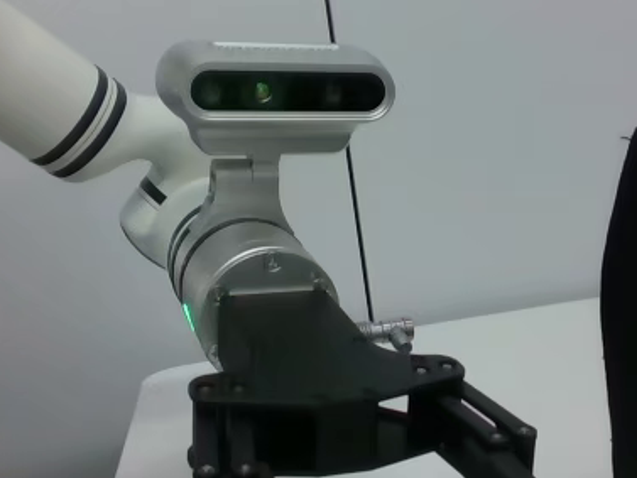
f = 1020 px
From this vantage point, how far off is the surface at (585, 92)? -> Around 84.1 centimetres
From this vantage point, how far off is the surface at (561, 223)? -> Around 86.2 centimetres
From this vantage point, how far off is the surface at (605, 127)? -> Around 84.8 centimetres
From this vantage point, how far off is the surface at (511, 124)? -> Around 84.2 centimetres
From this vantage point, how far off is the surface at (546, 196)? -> Around 85.7 centimetres
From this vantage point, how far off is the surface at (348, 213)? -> Around 84.9 centimetres
